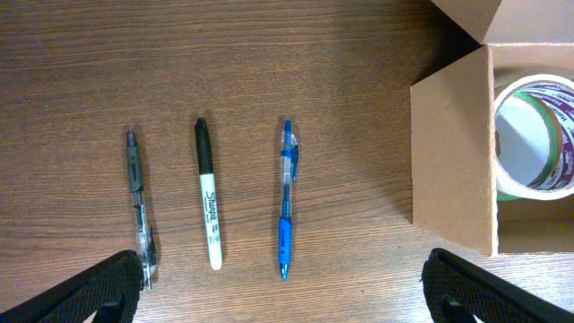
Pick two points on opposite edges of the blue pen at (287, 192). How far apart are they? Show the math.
True span: about 13.8 cm
Edge pixels: (285, 279), (290, 128)
Span in pixels = sqrt((290 - 285)^2 + (279 - 128)^2) = 151 px
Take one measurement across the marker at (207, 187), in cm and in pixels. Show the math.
True span: about 13.7 cm
Edge pixels: (200, 117), (217, 269)
Span in pixels = sqrt((217 - 200)^2 + (269 - 117)^2) = 153 px
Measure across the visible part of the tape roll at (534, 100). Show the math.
True span: about 8.8 cm
Edge pixels: (534, 75), (534, 198)
Span in pixels = 198 - 75 = 123 px
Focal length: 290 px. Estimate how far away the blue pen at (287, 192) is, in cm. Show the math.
Distance from the camera = focal length * true span / span in pixels = 290 * 13.8 / 151 = 26.5 cm
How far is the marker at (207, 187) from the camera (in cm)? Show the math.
Distance from the camera = focal length * true span / span in pixels = 290 * 13.7 / 153 = 26.0 cm
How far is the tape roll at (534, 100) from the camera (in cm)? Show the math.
Distance from the camera = focal length * true span / span in pixels = 290 * 8.8 / 123 = 20.7 cm
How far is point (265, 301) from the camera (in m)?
0.268
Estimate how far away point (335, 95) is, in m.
0.276
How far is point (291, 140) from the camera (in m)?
0.266
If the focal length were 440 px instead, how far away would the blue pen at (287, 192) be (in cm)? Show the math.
Distance from the camera = focal length * true span / span in pixels = 440 * 13.8 / 151 = 40.2 cm
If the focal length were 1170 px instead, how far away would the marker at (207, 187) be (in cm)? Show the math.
Distance from the camera = focal length * true span / span in pixels = 1170 * 13.7 / 153 = 104.8 cm
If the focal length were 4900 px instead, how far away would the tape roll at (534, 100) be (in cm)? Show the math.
Distance from the camera = focal length * true span / span in pixels = 4900 * 8.8 / 123 = 350.6 cm
